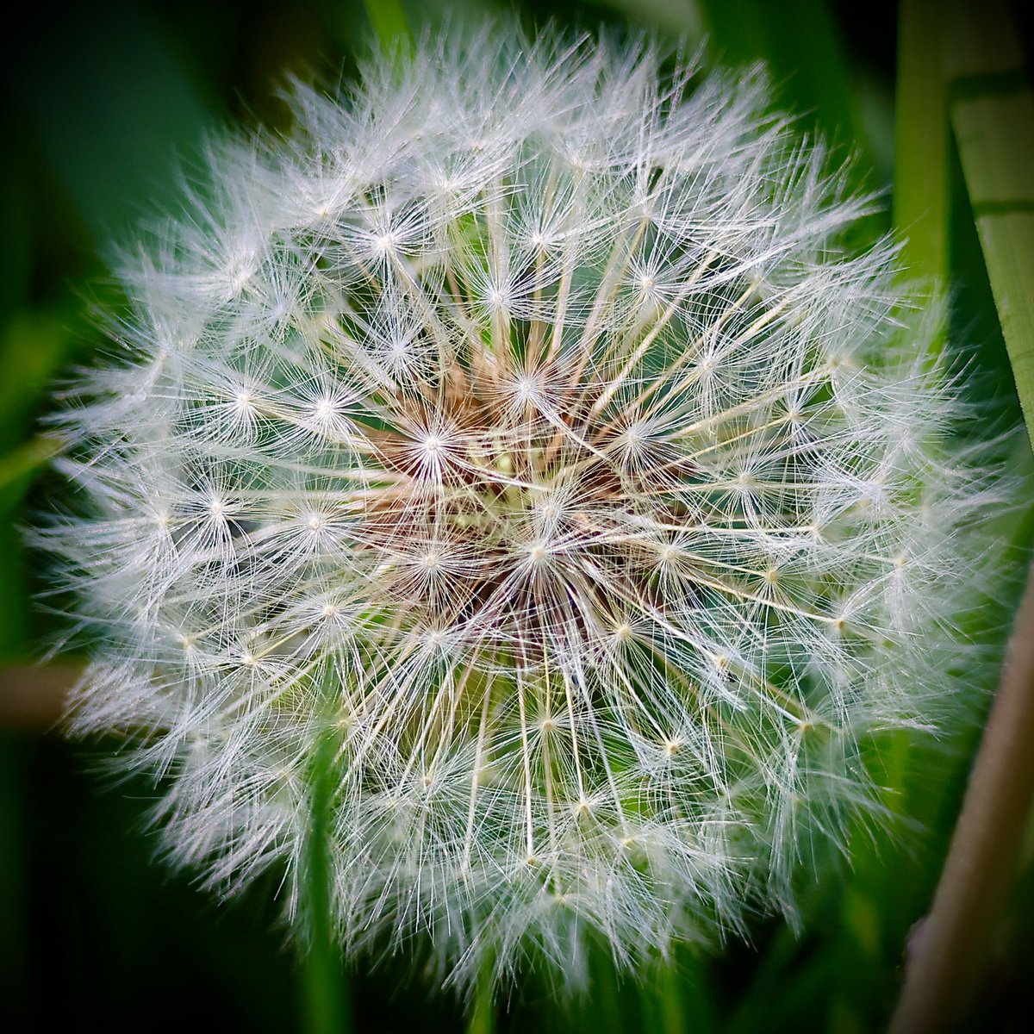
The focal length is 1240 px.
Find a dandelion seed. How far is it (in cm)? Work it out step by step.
Pixel: (520, 503)
Endpoints: (440, 967), (621, 47)
Apparent size = sqrt((621 - 440)**2 + (967 - 47)**2) = 938 px
Physical size ~ 4.2 cm
Depth = focal length * physical size / apparent size = 1240 * 4.2 / 938 = 5.6 cm
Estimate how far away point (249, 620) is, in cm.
5.6
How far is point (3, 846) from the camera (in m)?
0.071
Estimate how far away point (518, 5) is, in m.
0.070
